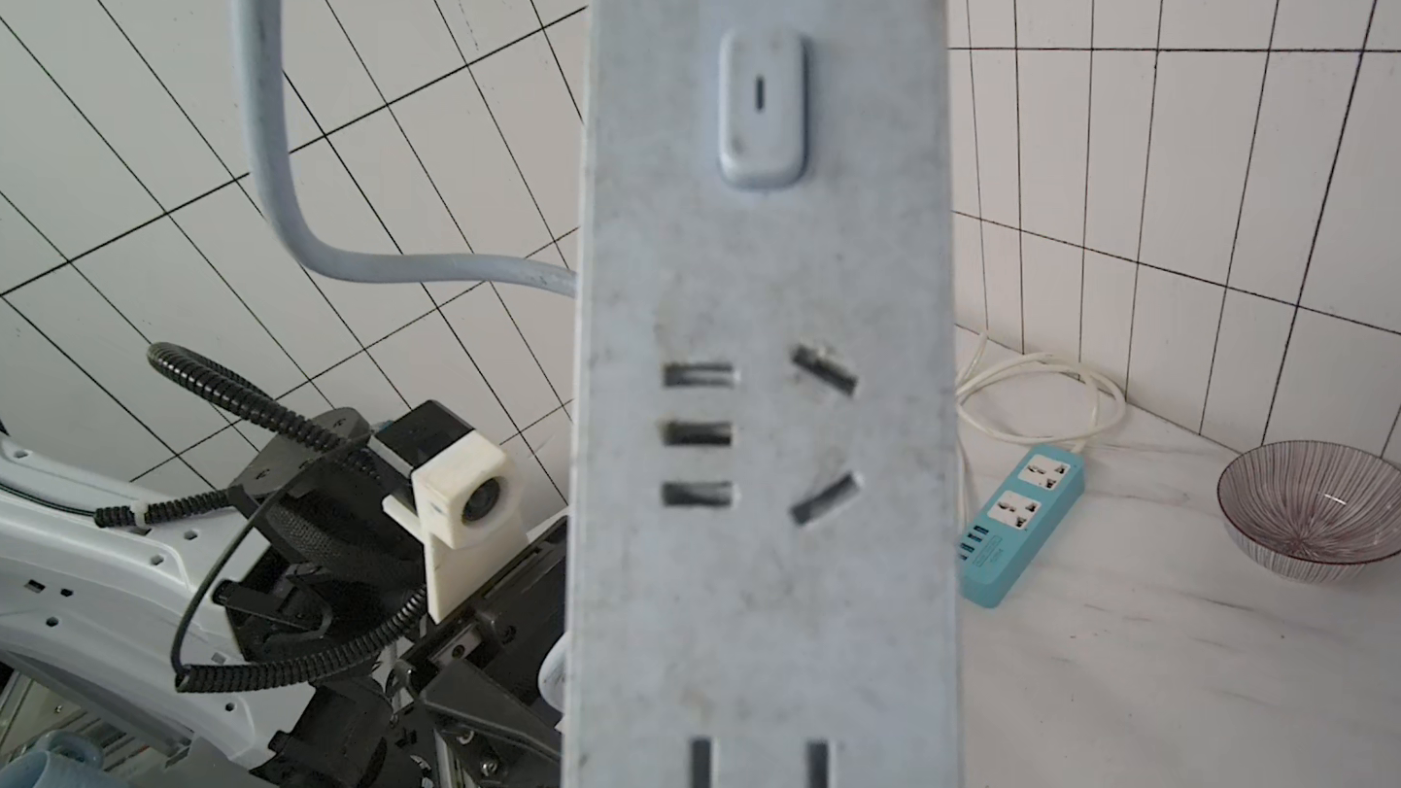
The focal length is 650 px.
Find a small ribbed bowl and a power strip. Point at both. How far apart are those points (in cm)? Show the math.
Small ribbed bowl: at (1323, 510), depth ≈ 50.1 cm
Power strip: at (1039, 490), depth ≈ 59.3 cm
Offset in the image plane ≈ 18.1 cm
Depth offset = 59.3 − 50.1 = 9.2 cm
Total distance = √(offset in the image plane² + depth offset²) = √(18.1² + 9.2²) = 20.3 cm
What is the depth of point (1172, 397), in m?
0.61
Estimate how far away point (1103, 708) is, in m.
0.47
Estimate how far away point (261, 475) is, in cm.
32.1
